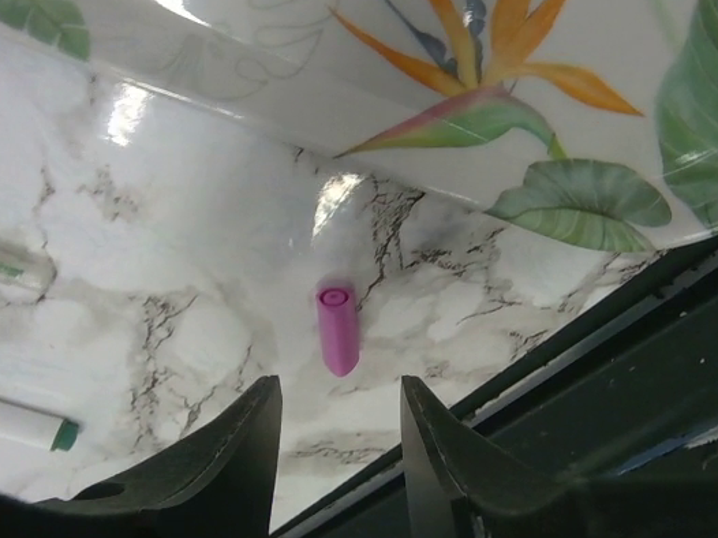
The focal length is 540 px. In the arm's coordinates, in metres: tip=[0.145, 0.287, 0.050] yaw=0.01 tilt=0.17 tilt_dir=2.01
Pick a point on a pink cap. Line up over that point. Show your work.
Pink cap: at (336, 298)
Where the gripper would land: (349, 319)
Gap right in the picture ≈ -0.005 m
Gap up in the picture ≈ 0.005 m
Picture right, in the arm's axes = (cos(yaw), sin(yaw)) = (cos(0.01), sin(0.01)) = (1.000, 0.010)
Picture up, in the arm's axes = (-sin(yaw), cos(yaw)) = (-0.010, 1.000)
Move = gap right · picture right + gap up · picture up = -0.005 · (1.000, 0.010) + 0.005 · (-0.010, 1.000) = (-0.005, 0.005) m
New position = tip + move = (0.145, 0.287) + (-0.005, 0.005) = (0.140, 0.292) m
Length of the move = √((-0.005)² + 0.005²) = 0.007 m
Lined up before the move (within 0.02 m)? 0.007 < 0.02, so yes
